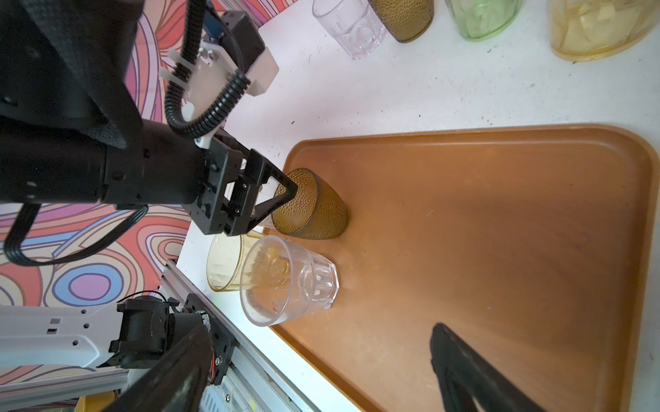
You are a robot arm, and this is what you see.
fingertips to the orange-brown rectangular tray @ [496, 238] (cm) = 19
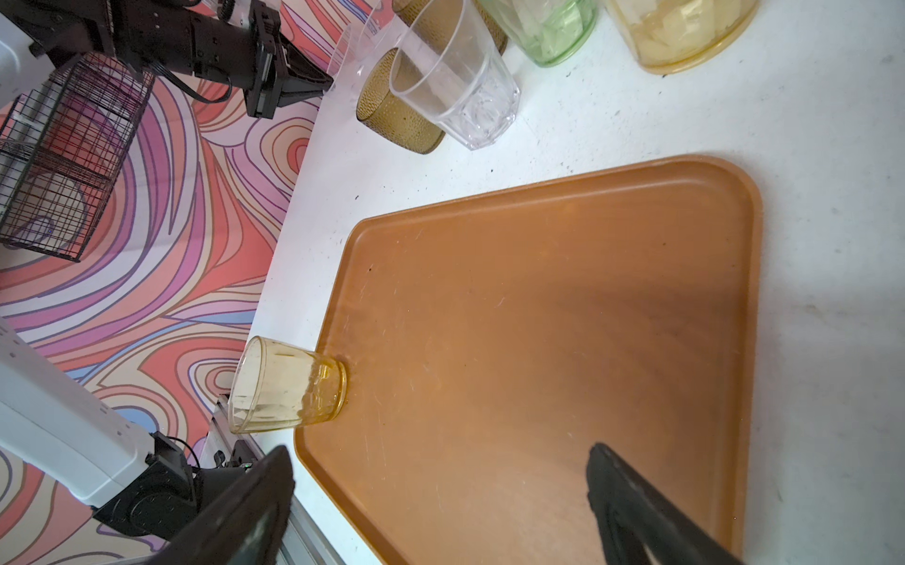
fingertips to the orange-brown rectangular tray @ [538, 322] (cm) = 13
